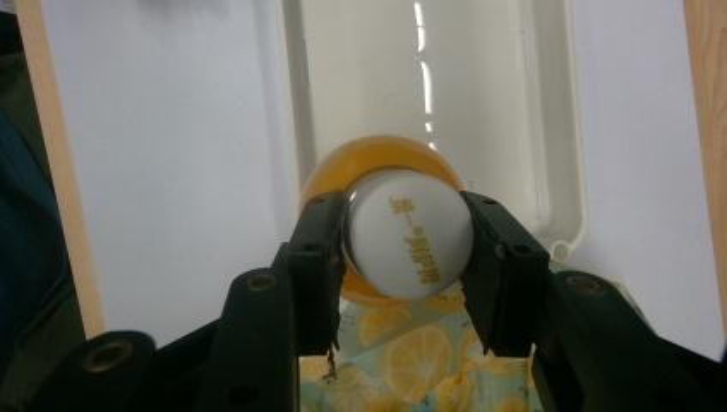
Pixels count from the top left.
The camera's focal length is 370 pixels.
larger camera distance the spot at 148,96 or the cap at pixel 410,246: The spot at 148,96.
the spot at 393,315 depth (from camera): 217mm.
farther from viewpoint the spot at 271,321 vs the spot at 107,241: The spot at 107,241.
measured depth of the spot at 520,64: 295mm.
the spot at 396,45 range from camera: 282mm.
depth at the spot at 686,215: 324mm.
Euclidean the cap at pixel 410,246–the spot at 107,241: 254mm.
